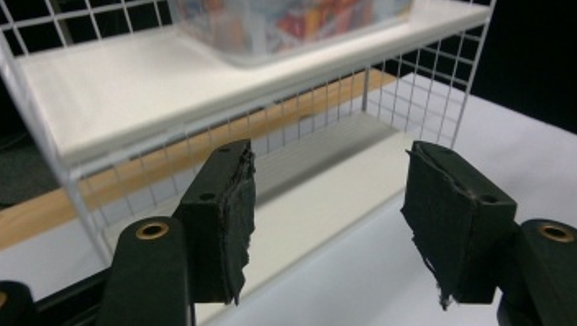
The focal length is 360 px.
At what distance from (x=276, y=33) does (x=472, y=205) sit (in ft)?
0.61

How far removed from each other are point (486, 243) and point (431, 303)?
27.9cm

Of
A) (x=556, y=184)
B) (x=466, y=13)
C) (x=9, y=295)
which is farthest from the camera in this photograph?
(x=556, y=184)

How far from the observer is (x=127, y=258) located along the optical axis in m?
0.06

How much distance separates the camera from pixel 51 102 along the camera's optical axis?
8.47 inches

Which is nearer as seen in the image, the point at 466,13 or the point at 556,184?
the point at 466,13

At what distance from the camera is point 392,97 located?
61.9cm

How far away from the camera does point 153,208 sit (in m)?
0.40

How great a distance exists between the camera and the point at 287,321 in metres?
0.30

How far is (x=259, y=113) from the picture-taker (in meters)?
0.58

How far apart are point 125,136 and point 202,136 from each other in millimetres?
349

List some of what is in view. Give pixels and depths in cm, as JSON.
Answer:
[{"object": "wall", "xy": [294, 9], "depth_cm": 22.7}]

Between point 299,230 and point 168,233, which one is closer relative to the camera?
point 168,233

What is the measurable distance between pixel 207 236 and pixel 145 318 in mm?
27

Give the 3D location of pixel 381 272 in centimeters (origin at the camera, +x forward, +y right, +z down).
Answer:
(34.1, 8.9, 10.6)

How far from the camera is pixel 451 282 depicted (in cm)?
8.1

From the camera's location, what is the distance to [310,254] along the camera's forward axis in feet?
1.16

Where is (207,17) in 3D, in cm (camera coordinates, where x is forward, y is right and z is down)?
(24.5, -5.6, -10.1)
